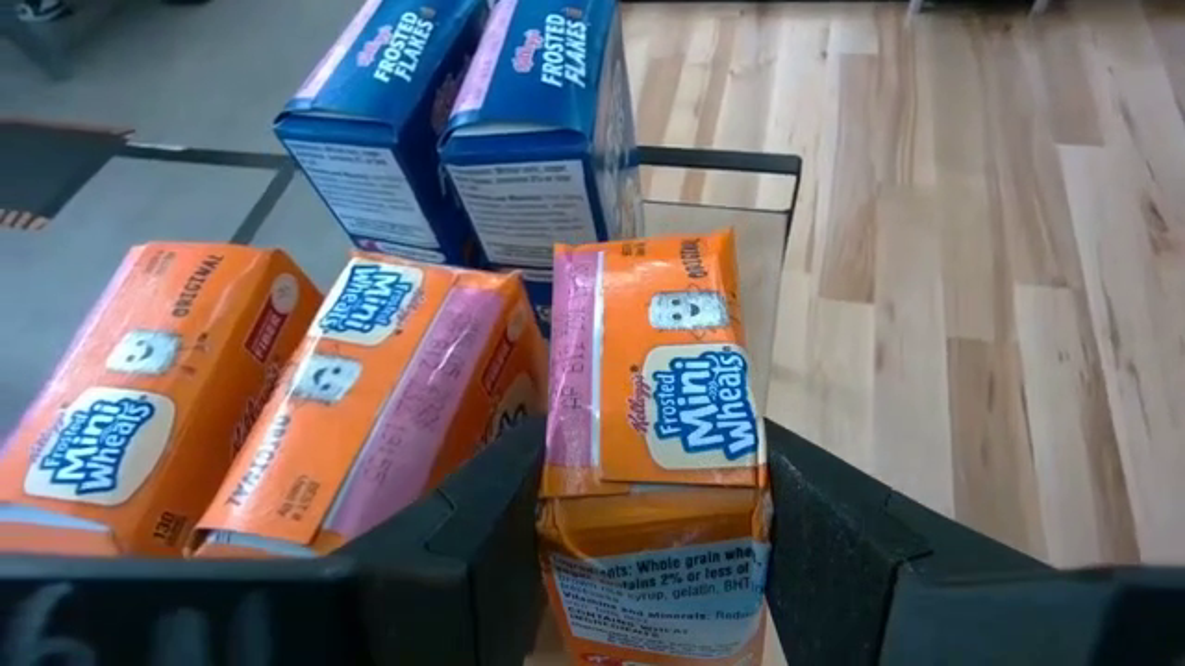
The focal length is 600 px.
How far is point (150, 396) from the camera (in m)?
0.119
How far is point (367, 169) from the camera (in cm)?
17.5
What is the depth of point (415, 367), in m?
0.115
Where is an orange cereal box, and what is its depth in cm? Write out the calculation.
Position in the image: (656, 498)
Endpoints: (547, 446), (764, 449)
Size in the image = √((764 - 547)² + (449 - 446)²) = 217 px
Actual size ≈ 3.2 cm
Distance = focal length × actual size / size in the image = 600 × 3.2 / 217 = 8.8 cm
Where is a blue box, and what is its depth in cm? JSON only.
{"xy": [360, 123], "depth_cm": 16.5}
